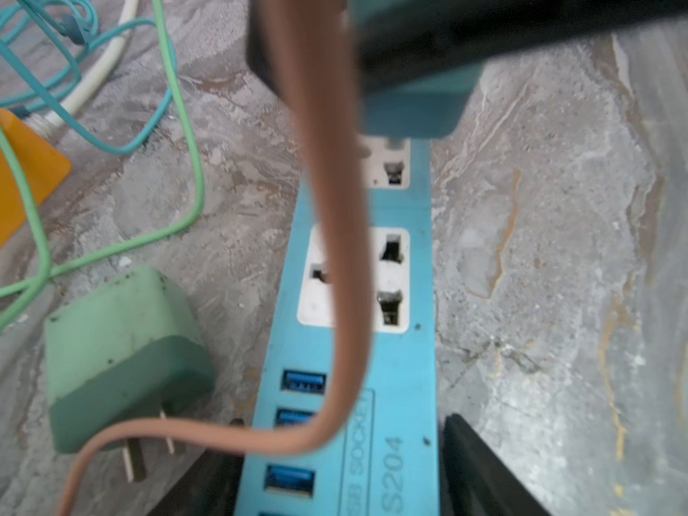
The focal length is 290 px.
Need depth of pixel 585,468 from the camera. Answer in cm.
9.0 cm.

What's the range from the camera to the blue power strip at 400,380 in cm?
7.6 cm.

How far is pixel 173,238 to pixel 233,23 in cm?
17.3 cm.

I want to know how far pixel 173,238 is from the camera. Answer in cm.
13.7 cm.

